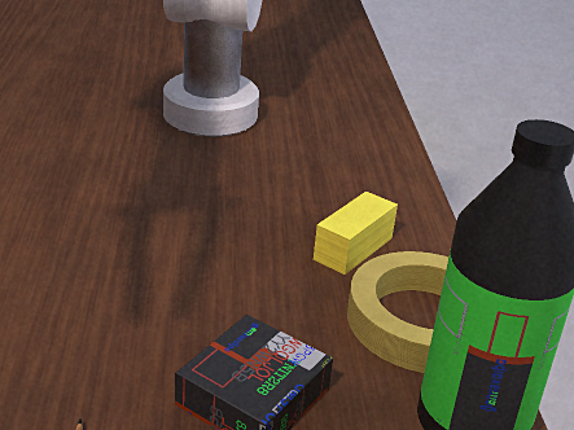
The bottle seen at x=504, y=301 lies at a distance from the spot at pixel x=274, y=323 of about 200 millimeters.
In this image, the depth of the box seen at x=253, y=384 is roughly 528 millimeters.
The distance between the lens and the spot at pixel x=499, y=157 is 2588 millimeters.
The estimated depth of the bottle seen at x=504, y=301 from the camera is 471 millimeters.
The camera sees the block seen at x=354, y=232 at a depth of 673 millimeters.
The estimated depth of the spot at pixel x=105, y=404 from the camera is 540 millimeters.
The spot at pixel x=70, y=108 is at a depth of 899 millimeters.
